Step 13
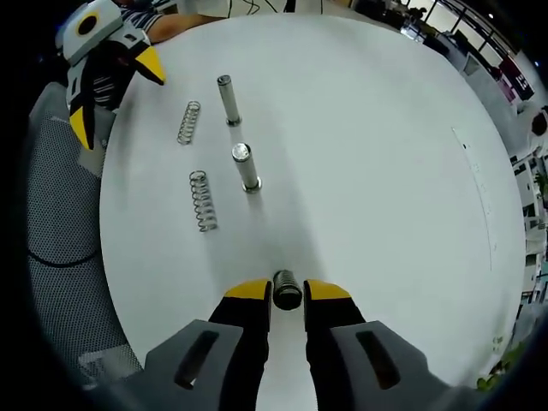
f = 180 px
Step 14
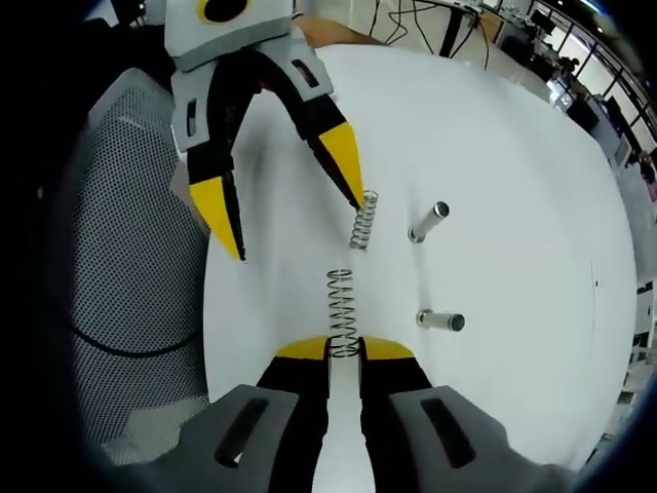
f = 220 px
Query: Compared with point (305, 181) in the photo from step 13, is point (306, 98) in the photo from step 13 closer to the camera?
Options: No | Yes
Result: No
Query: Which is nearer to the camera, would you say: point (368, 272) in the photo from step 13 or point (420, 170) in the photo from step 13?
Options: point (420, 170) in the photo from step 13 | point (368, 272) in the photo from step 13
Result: point (368, 272) in the photo from step 13
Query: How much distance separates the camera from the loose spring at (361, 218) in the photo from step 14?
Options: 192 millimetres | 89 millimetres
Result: 192 millimetres
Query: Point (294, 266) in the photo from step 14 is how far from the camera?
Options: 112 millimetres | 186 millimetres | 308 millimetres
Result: 186 millimetres
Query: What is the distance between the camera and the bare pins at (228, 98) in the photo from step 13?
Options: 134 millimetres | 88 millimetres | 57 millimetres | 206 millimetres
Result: 134 millimetres
